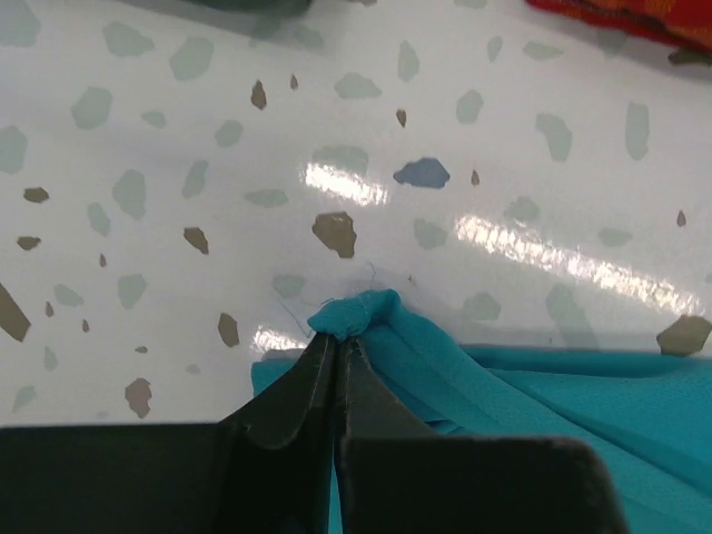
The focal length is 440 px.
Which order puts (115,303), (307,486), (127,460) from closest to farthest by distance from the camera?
(127,460), (307,486), (115,303)

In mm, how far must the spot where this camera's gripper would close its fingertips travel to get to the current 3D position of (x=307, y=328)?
25

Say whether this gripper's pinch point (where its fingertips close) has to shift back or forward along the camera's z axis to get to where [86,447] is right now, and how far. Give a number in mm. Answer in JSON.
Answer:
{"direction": "back", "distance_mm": 116}

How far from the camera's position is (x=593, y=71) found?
148 millimetres

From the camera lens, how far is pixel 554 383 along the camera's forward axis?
15.3 centimetres

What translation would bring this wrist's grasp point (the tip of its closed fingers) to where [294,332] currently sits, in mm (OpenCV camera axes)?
(-19, 0, 21)

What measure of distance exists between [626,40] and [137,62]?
0.18 meters

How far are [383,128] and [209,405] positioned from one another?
0.425ft

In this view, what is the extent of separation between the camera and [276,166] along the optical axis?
0.538 ft

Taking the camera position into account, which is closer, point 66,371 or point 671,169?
point 671,169

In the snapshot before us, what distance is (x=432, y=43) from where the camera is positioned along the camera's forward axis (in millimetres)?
153

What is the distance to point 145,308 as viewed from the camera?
17.6 cm

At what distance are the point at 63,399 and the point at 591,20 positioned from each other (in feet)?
0.83

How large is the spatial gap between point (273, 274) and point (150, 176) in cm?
6.2

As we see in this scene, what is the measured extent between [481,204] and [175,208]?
0.12 meters

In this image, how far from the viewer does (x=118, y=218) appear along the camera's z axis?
174 millimetres

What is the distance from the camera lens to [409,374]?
0.513 ft

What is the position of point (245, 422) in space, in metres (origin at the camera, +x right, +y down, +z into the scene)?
(-0.020, 0.026, 0.074)

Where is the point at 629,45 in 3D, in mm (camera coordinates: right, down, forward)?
(90, -77, 145)

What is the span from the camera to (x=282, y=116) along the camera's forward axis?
0.16 metres

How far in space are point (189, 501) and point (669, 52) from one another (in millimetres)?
185

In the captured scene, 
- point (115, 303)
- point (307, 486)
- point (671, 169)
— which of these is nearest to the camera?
point (307, 486)

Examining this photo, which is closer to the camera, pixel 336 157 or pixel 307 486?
pixel 307 486

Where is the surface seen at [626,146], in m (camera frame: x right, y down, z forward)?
(0.091, -0.043, 0.149)

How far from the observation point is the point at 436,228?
0.16 m

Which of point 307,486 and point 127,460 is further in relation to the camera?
point 307,486

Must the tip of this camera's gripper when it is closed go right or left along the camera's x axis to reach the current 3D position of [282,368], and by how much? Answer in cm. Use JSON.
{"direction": "left", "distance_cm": 2.4}
